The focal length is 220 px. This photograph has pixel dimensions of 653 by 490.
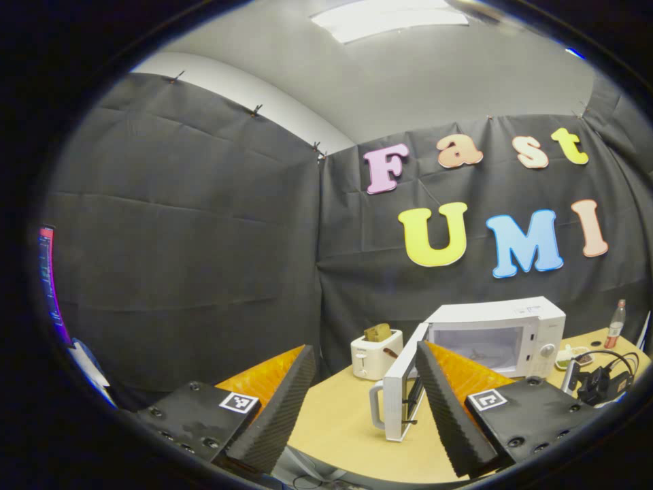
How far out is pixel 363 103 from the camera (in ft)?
7.447

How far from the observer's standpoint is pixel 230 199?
938mm

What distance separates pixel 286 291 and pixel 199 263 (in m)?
0.457

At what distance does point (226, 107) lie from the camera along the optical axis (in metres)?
0.949

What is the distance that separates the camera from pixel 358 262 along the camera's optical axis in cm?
114.4

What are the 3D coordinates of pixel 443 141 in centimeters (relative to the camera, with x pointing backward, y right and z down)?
(-102.9, 66.9, -72.3)

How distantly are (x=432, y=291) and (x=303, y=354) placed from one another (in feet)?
3.105

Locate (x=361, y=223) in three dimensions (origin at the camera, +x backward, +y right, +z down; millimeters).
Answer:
(-1220, 198, -139)

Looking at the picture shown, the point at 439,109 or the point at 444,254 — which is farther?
the point at 439,109

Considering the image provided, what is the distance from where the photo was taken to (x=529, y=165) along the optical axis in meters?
0.680

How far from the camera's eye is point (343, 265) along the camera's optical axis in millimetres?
1187

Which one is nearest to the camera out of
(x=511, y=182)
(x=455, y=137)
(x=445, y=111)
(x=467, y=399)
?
(x=467, y=399)

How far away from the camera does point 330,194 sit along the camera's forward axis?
138.6 cm

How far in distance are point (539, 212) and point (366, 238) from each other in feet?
3.059

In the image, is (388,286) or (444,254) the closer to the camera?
(444,254)

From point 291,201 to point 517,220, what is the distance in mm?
1213

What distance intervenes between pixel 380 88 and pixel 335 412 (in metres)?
3.162

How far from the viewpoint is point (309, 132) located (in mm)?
2373

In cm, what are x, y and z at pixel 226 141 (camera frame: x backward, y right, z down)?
(-94.8, -55.9, -61.4)

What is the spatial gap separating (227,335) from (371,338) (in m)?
0.583

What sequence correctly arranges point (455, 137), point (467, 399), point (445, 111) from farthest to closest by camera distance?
1. point (445, 111)
2. point (455, 137)
3. point (467, 399)

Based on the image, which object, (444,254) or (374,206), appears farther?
(374,206)

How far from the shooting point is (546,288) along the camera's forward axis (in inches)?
22.31
